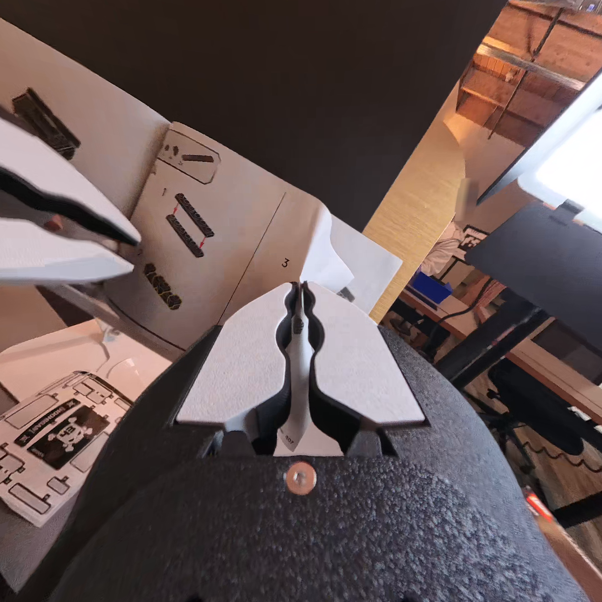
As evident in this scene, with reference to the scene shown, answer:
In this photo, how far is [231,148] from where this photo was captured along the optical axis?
165 mm

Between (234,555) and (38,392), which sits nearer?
(234,555)

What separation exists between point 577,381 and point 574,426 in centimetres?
29.7

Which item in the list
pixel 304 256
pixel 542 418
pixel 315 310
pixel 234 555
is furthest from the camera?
pixel 542 418

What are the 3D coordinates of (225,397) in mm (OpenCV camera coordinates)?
(-21, 26, 69)

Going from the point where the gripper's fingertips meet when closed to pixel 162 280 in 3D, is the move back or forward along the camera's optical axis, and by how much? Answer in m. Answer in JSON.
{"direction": "forward", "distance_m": 0.019}

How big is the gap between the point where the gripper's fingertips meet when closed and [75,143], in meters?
0.161

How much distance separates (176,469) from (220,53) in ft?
0.708

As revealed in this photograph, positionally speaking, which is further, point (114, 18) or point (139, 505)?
point (114, 18)

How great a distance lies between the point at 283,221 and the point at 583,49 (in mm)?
4753

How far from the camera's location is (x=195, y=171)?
6.11 inches

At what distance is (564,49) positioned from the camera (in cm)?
278.1

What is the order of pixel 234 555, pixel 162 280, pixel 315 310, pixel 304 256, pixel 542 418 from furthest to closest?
pixel 542 418
pixel 162 280
pixel 304 256
pixel 315 310
pixel 234 555

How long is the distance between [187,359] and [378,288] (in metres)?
0.133

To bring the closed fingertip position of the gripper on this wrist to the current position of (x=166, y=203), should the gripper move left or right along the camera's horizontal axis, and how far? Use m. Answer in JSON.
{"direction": "left", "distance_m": 0.085}

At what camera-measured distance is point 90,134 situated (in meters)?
0.151

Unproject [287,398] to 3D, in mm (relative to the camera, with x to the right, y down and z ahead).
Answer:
(-4, 29, 75)

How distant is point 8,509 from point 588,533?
286.2cm

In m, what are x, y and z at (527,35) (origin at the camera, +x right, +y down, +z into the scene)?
(2.609, -3.057, 2.909)

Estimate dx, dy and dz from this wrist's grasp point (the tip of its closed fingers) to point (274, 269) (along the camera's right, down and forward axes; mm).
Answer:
(-16, -11, 8)

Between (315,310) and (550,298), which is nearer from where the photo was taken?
(315,310)

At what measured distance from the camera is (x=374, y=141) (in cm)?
16.3

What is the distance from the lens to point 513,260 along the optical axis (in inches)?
9.46

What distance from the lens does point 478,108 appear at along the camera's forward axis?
15.836 feet

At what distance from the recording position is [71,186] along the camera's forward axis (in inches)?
4.57

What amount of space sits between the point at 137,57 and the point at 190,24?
0.039 metres

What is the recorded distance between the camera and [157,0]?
152mm
